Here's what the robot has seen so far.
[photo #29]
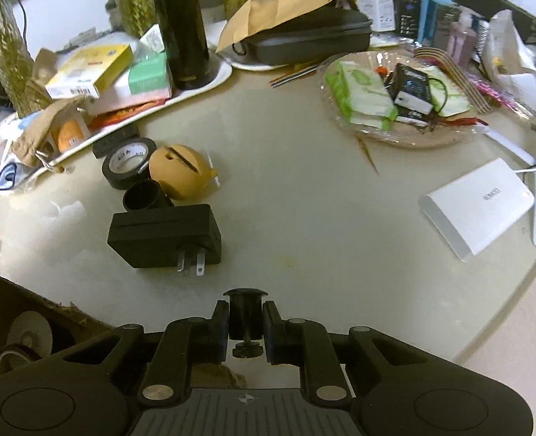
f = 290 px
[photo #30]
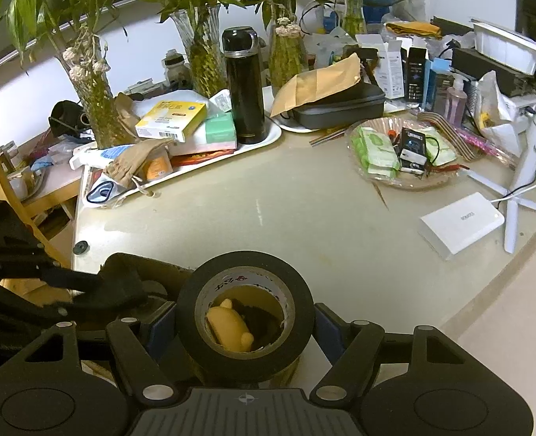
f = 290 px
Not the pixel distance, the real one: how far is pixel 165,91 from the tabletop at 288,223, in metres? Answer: 0.725 m
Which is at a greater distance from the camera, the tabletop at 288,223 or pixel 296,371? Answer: the tabletop at 288,223
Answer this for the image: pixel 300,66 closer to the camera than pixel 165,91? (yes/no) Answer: yes
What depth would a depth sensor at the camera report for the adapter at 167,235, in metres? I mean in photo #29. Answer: 0.214 m
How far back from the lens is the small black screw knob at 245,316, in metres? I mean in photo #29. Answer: 0.127 m
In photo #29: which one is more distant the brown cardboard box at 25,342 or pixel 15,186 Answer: pixel 15,186
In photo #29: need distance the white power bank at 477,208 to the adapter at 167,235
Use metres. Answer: 0.295 m
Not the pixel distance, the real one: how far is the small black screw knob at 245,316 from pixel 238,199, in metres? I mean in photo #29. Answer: 0.185 m
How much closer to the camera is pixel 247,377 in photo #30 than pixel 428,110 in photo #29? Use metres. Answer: 0.225 m
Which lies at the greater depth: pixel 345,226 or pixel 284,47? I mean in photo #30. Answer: pixel 284,47
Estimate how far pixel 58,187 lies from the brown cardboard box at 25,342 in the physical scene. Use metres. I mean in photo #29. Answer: 0.240 m
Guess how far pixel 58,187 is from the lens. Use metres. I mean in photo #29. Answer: 0.335 m
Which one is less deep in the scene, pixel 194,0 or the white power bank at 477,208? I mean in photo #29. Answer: the white power bank at 477,208
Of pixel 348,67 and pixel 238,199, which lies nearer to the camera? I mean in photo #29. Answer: pixel 238,199
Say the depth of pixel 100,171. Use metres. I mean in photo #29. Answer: 0.343 m
